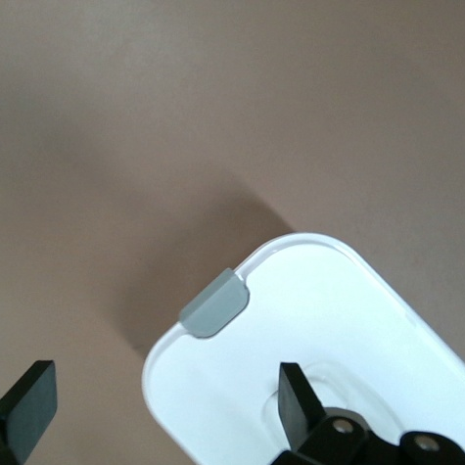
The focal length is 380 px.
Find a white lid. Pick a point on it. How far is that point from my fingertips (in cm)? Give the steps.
Where the fingertips would meet: pixel (167, 382), depth ≈ 16.4 cm
White lid: pixel (321, 312), depth ≈ 32.3 cm
Forward = object depth - fingertip depth = 32.3 - 16.4 = 15.9 cm
Right of the fingertips ≈ 12.2 cm
Down from the fingertips ≈ 0.1 cm
Total distance = sqrt(forward^2 + right^2 + down^2) = sqrt(15.9^2 + 12.2^2 + 0.1^2) = 20.0 cm
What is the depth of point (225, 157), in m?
0.466
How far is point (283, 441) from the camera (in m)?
0.345
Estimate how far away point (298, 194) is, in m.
0.462
